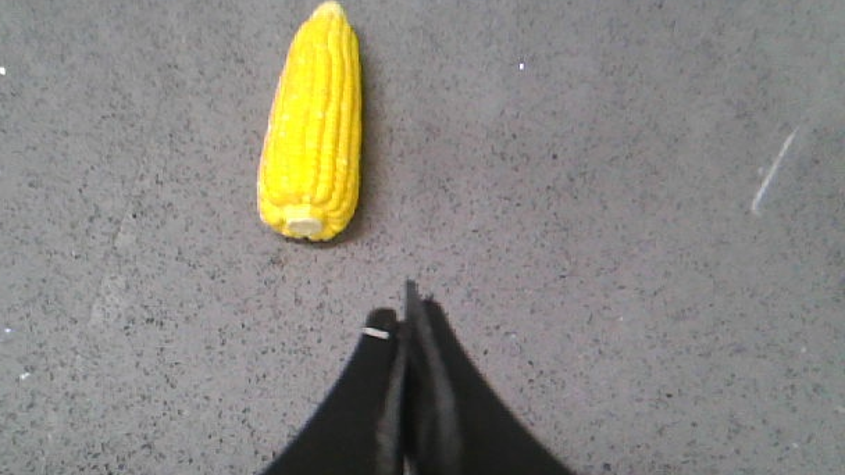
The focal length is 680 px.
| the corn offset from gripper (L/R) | left 1.9 in |
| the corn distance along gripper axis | 8.5 in |
